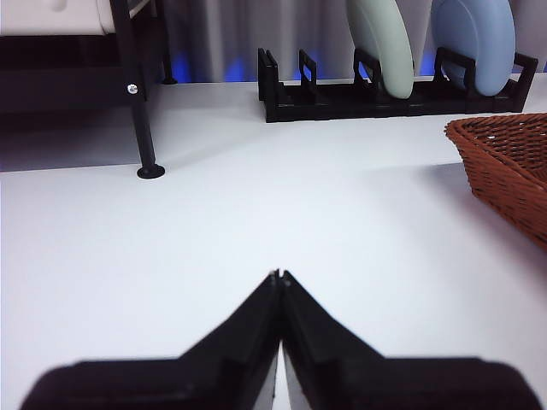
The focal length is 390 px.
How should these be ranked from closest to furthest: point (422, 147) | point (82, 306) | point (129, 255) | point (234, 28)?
1. point (82, 306)
2. point (129, 255)
3. point (422, 147)
4. point (234, 28)

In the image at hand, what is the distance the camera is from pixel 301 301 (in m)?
0.104

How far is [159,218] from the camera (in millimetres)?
349

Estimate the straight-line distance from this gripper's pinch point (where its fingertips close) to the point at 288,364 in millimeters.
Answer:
32

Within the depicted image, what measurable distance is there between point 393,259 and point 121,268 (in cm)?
21.0

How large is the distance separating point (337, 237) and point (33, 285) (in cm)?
23.2

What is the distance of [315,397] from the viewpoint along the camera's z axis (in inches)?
2.89

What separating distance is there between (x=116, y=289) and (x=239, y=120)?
0.347 metres

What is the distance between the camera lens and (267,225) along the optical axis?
0.344 m

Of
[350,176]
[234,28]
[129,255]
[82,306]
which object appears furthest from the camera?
[234,28]

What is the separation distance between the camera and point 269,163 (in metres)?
0.446

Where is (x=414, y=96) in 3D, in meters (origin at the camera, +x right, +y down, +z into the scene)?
(0.206, -0.166, 0.596)

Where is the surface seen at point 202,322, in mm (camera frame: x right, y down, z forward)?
(-50, 76, 252)

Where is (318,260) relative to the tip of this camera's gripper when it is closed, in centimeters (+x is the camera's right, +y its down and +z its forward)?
(3.0, 1.7, 17.3)

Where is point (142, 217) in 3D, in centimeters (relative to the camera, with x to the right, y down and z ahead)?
(-12.4, 1.1, 35.0)

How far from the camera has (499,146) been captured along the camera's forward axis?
396mm

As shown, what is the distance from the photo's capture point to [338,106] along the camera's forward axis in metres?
0.561

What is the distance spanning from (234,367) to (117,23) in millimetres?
350

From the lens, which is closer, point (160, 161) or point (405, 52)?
point (160, 161)

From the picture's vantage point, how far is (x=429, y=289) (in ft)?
0.924

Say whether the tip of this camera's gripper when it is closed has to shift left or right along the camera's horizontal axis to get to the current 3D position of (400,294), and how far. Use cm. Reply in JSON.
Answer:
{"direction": "right", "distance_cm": 8.6}

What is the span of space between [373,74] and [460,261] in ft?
1.132

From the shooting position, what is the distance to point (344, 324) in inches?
9.99

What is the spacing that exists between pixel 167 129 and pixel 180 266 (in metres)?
0.286

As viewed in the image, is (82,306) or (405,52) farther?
(405,52)

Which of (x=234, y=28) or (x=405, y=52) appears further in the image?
(x=234, y=28)

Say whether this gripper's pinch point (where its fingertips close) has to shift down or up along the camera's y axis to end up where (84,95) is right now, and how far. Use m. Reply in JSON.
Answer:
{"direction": "up", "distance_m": 0.126}
